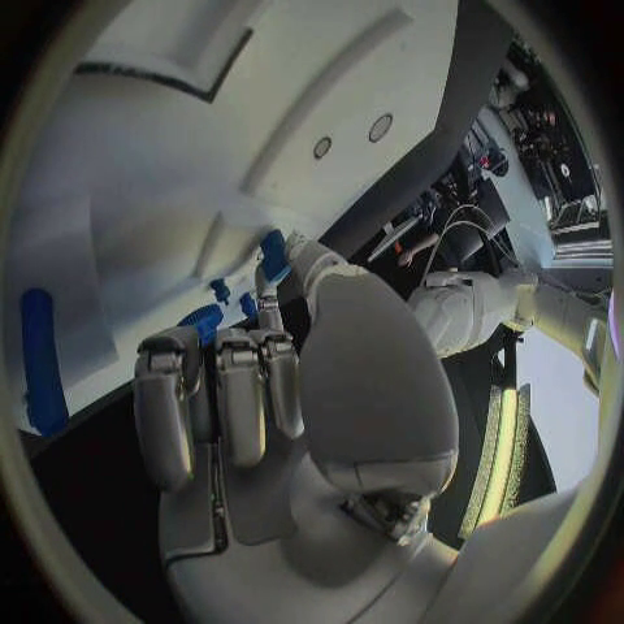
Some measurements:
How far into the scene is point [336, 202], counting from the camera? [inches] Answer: 6.4 inches.
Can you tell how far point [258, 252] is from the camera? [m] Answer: Roughly 0.146 metres from the viewpoint.
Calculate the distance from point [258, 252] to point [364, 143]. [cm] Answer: Estimated: 11.1 centimetres.
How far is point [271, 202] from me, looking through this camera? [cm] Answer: Looks like 10.3 centimetres.
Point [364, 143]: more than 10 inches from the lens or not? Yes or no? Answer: No
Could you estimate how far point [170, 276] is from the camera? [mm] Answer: That's 94 millimetres.
